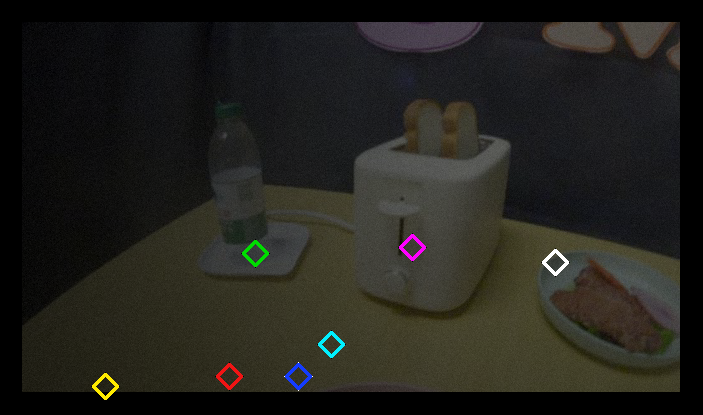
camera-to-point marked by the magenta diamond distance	38.3 cm
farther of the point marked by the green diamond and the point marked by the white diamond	The point marked by the green diamond
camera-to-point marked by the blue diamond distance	32.9 cm
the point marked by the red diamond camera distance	33.2 cm
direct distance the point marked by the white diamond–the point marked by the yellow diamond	52.4 cm
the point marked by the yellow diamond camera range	32.1 cm
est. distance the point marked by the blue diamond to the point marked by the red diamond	6.4 cm
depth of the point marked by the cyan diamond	36.8 cm
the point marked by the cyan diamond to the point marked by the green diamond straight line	20.4 cm
